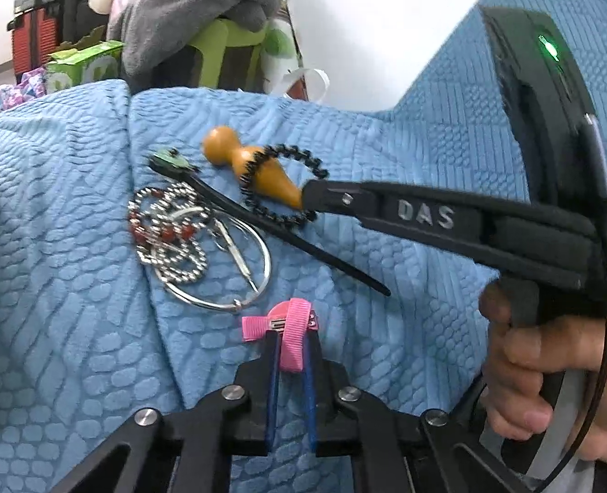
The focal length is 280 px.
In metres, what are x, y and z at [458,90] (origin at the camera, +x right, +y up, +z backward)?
(0.213, 0.216, -0.302)

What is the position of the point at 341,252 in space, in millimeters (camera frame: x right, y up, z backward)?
(26, -4, -190)

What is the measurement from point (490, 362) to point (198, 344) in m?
0.135

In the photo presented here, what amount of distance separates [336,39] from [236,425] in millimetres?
713

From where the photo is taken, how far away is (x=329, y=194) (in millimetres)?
140

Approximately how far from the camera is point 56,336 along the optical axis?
88 millimetres

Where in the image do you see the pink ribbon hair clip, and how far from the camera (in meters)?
[288,327], 0.123 meters

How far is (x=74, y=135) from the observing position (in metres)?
0.155

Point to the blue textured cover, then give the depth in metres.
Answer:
(63, 331), 0.092 metres

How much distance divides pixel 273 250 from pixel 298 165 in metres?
0.097

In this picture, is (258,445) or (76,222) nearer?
(258,445)

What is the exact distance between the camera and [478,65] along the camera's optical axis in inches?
10.50

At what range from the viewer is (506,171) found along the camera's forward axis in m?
0.280

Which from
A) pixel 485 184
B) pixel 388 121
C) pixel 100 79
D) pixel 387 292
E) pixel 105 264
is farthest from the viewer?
pixel 100 79

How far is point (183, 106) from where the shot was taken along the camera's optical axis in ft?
0.724

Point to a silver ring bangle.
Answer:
(247, 281)

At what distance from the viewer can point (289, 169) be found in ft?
0.731

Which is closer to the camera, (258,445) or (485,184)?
(258,445)

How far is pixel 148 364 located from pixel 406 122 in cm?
42.5

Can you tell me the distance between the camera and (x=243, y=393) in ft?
0.233
